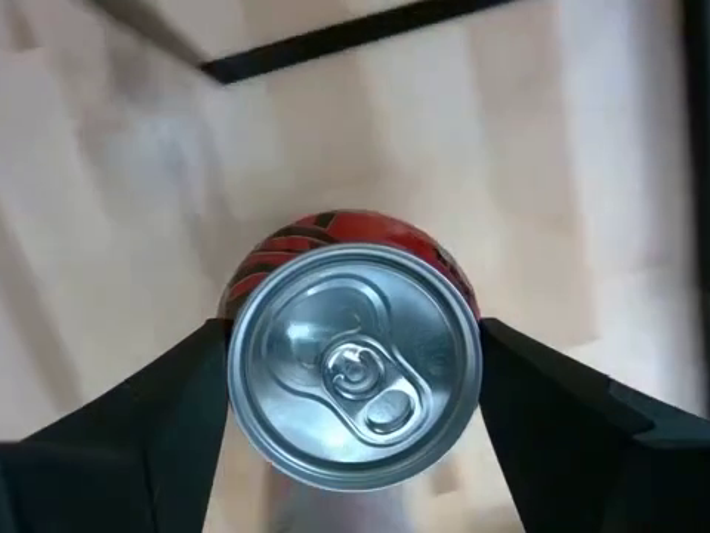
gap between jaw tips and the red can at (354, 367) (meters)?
0.008
